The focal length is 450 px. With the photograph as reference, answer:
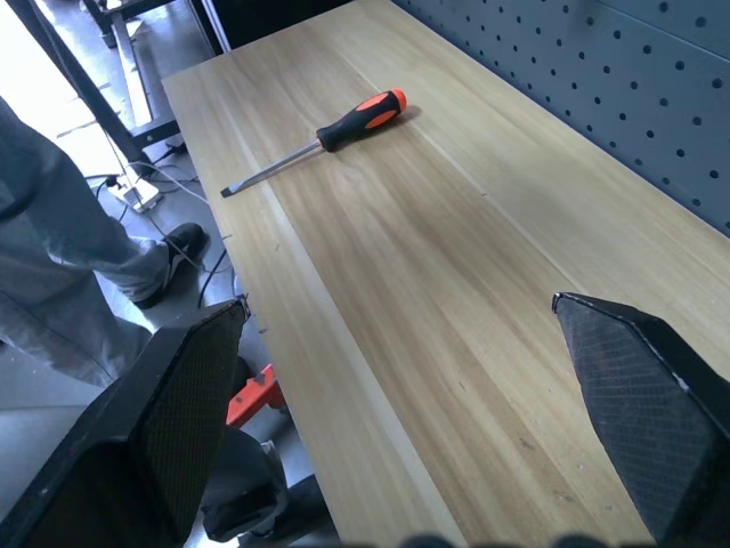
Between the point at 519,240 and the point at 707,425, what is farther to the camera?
the point at 519,240

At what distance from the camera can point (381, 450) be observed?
245 millimetres

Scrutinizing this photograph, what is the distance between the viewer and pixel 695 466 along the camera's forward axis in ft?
0.201

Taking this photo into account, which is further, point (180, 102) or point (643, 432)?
point (180, 102)

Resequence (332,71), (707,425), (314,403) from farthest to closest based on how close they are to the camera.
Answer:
(332,71)
(314,403)
(707,425)

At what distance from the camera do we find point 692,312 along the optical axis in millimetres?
259

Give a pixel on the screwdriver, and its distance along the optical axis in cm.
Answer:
(319,139), 39.1 cm

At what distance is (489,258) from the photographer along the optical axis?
30.3 cm

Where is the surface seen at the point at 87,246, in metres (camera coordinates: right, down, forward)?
(-0.558, -0.057, 0.907)

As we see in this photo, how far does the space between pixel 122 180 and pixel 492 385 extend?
1.484 metres

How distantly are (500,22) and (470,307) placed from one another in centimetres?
26.2

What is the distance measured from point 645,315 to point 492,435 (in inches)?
7.11

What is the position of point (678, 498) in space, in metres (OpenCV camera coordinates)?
(0.046, 0.033, 0.065)

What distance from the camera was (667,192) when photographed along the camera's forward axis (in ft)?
1.010

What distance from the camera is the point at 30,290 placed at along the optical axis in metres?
0.678

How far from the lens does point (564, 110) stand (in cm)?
36.3

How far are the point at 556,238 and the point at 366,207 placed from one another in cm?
13.8

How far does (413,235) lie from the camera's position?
32.5 cm
